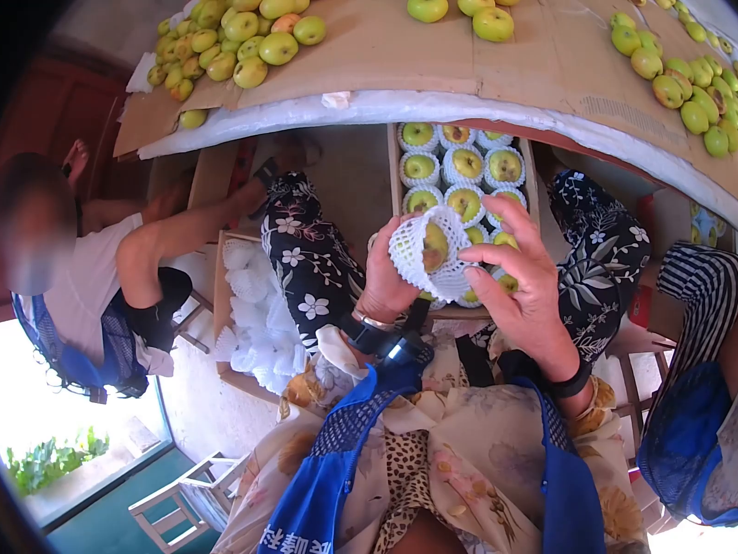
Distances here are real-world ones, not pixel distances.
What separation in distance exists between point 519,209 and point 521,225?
0.063 ft

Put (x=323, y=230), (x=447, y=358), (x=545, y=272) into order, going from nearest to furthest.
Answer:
(x=545, y=272)
(x=447, y=358)
(x=323, y=230)

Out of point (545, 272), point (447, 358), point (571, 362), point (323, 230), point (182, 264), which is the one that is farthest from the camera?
point (182, 264)

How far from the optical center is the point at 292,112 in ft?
1.23

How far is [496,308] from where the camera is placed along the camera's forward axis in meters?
0.21

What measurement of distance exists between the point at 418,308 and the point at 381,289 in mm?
208

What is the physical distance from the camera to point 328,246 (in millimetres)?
505

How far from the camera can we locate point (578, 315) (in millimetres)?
340

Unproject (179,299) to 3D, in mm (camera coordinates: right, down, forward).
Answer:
(-550, 60, 682)

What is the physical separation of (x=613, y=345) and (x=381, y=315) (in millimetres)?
774

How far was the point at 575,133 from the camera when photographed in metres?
0.26

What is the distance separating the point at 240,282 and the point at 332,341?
1.255 ft

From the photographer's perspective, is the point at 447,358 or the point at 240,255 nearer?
the point at 447,358

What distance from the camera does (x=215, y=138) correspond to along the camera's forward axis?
42.8 cm

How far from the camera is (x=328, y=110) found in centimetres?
35.8

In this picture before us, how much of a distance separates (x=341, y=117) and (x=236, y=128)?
0.20m

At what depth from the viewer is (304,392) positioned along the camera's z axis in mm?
329

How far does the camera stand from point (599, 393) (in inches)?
8.72

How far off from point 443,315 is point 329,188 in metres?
0.54

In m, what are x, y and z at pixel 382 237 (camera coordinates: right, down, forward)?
(0.015, -0.044, 0.314)

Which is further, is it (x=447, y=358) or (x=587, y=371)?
(x=447, y=358)

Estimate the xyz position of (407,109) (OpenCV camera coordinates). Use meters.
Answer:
(0.046, -0.224, 0.328)

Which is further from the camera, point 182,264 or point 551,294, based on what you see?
point 182,264
